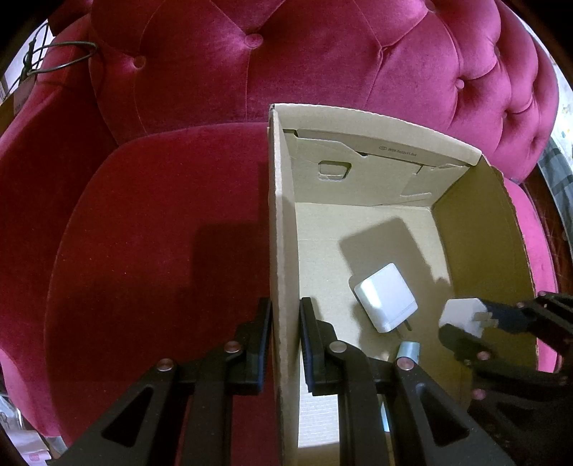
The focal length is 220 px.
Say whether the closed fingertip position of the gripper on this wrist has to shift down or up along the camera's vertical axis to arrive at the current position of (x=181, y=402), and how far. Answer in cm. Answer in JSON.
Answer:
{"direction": "down", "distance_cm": 2.0}

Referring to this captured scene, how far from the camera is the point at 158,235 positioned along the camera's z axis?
8.19 inches

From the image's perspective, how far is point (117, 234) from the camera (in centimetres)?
20.6

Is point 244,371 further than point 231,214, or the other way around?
point 231,214

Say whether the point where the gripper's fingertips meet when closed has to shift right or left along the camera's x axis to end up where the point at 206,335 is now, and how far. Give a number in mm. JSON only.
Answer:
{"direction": "left", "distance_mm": 64}

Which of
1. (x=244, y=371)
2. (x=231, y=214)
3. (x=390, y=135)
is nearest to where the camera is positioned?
(x=244, y=371)

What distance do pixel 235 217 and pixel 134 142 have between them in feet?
0.857

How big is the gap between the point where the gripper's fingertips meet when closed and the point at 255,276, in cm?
7.0

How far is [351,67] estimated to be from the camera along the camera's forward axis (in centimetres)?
22.1

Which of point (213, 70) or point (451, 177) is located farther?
point (213, 70)

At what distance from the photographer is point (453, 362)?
16.5 centimetres

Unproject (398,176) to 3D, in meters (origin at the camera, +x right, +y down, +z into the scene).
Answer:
(0.115, -0.070, 0.189)

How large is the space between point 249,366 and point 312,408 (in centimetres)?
13.2

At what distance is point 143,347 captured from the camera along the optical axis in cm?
15.8

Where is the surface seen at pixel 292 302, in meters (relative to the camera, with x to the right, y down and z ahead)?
(0.005, 0.025, 0.096)

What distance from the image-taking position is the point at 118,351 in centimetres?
15.2

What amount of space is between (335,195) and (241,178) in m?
0.109

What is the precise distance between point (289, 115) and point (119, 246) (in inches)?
8.62

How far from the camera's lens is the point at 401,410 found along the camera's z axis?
47 millimetres

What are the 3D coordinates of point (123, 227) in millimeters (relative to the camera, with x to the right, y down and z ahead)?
(-187, -23, 210)

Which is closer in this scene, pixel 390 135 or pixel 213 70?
pixel 390 135

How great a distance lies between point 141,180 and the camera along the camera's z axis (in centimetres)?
24.2

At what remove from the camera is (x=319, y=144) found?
15.9cm

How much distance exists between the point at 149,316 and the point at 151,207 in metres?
0.126

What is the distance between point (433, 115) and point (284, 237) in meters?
0.383

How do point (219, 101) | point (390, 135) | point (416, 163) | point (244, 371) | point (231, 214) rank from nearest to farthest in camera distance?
point (244, 371), point (390, 135), point (416, 163), point (231, 214), point (219, 101)

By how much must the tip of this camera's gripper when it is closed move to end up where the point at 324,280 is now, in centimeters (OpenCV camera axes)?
(3.9, -0.4, 6.9)
